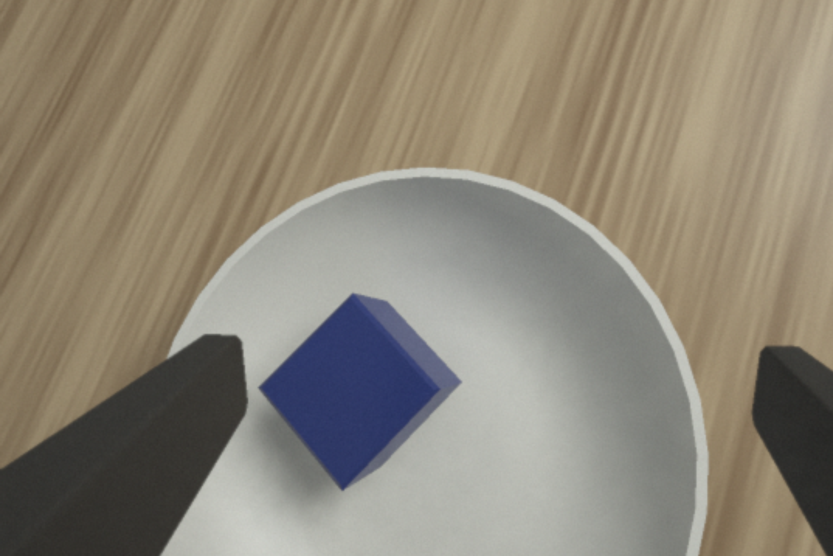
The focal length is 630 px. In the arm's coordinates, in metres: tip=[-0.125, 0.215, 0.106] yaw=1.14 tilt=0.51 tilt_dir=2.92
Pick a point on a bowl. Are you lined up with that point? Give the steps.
Bowl: pixel (525, 418)
Going straight down, the gripper lands at: (533, 362)
Error right in the picture ≈ -0.002 m
Error up in the picture ≈ -0.019 m
Picture right, in the arm's axes = (cos(yaw), sin(yaw)) = (cos(1.14), sin(1.14)) = (0.418, 0.909)
Picture up, in the arm's axes = (-sin(yaw), cos(yaw)) = (-0.909, 0.418)
Move = error right · picture right + error up · picture up = -0.002 · (0.418, 0.909) + (-0.019) · (-0.909, 0.418) = (0.016, -0.010) m
Target = tip + move = (-0.125, 0.215) + (0.016, -0.010) = (-0.109, 0.205) m
Distance to move = √(0.016² + (-0.010)²) = 0.019 m
Lined up (within 0.02 m)? 0.019 < 0.02, so yes
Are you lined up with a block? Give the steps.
Block: pixel (359, 387)
Going straight down, the gripper lands at: (533, 362)
Error right in the picture ≈ -0.047 m
Error up in the picture ≈ -0.007 m
Picture right, in the arm's axes = (cos(yaw), sin(yaw)) = (cos(1.14), sin(1.14)) = (0.418, 0.909)
Picture up, in the arm's axes = (-sin(yaw), cos(yaw)) = (-0.909, 0.418)
Move = error right · picture right + error up · picture up = -0.047 · (0.418, 0.909) + (-0.007) · (-0.909, 0.418) = (-0.013, -0.046) m
Target = tip + move = (-0.125, 0.215) + (-0.013, -0.046) = (-0.138, 0.169) m
Distance to move = √((-0.013)² + (-0.046)²) = 0.048 m
Lined up (within 0.02 m)? 0.048 ≥ 0.02, so no
